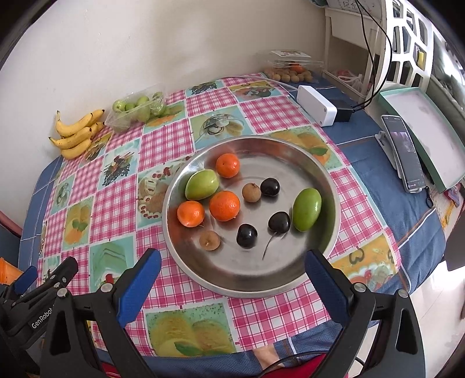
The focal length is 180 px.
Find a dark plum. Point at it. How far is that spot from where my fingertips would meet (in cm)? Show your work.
Where the fingertips would meet: at (233, 248), depth ≈ 12.9 cm
Dark plum: at (246, 238), depth ≈ 20.5 cm
Ahead = object depth − fingertip depth = 20.5 − 12.9 = 7.6 cm
Right of the fingertips ≈ 1.6 cm
Down from the fingertips ≈ 0.8 cm
Distance = √(ahead² + right² + down²) = √(7.6² + 1.6² + 0.8²) = 7.8 cm
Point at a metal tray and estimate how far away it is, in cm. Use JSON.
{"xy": [231, 271], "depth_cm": 20.7}
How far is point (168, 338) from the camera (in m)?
0.167
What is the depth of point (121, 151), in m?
0.365
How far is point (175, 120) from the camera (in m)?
0.381
